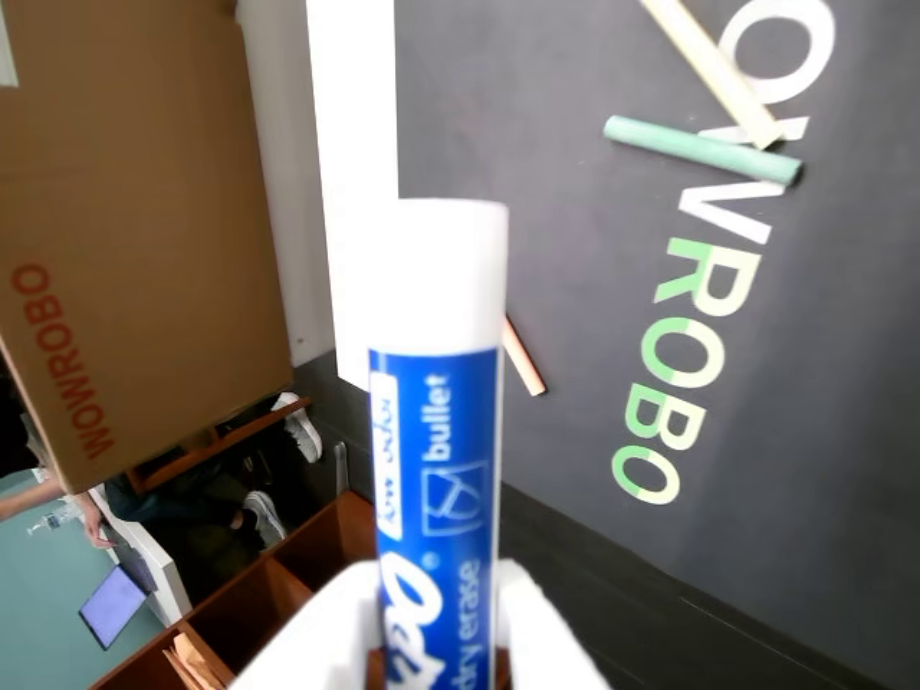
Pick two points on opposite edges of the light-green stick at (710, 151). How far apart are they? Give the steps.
Physical span ≈ 8.3 cm
Opposite edges: (606, 125), (798, 174)
Apparent span = √((798 - 606)² + (174 - 125)²) = 198 px
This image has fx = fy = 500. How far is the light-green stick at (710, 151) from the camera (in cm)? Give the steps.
Distance from the camera = focal length · physical span / apparent span = 500 · 8.3 / 198 = 21.0 cm
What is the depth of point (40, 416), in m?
0.36
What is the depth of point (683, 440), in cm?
27.5
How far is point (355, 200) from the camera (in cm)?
35.8
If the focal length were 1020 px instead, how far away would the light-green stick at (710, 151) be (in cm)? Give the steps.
Distance from the camera = focal length · physical span / apparent span = 1020 · 8.3 / 198 = 42.8 cm
